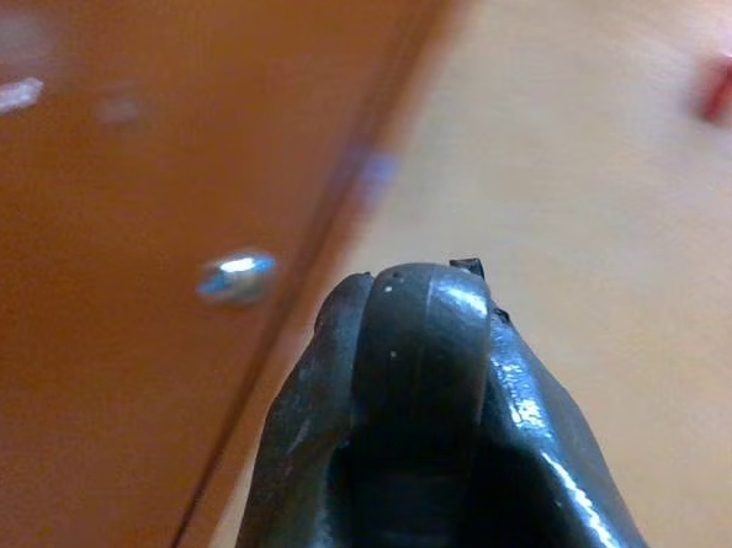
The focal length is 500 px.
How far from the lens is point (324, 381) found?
0.222ft

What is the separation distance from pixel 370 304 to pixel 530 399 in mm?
24

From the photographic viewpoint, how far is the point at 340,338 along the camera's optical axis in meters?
0.073

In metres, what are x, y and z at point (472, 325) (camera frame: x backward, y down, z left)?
(-0.061, 0.006, -0.013)

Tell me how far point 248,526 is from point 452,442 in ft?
0.086

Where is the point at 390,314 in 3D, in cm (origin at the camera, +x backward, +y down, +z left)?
(-6.1, 0.5, -0.3)

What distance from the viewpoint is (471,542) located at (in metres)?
0.062

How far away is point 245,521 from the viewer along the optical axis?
0.061m

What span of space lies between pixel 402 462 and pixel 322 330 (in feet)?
0.080

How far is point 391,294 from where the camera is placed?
63mm

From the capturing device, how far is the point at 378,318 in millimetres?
62

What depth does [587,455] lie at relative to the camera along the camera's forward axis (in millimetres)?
61

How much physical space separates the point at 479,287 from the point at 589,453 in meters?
0.025

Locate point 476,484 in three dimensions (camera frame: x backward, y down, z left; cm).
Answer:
(-6.2, 2.6, -1.4)

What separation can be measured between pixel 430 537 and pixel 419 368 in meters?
0.021

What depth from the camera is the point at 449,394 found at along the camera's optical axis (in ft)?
0.193

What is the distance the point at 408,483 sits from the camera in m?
0.060
